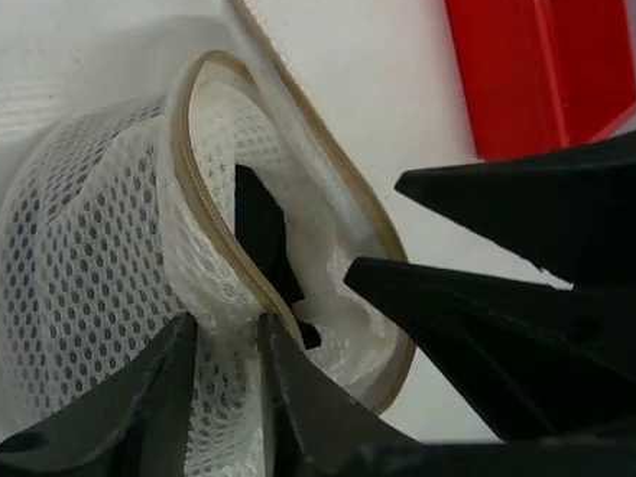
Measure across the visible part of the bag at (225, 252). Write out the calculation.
Actual span ~ 13.9 cm
Endpoints: (12, 402), (351, 165)
Span in pixels = sqrt((351 - 12)**2 + (402 - 165)**2) = 414 px
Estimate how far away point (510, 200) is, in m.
0.200
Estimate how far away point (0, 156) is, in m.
0.217
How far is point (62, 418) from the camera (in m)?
0.082
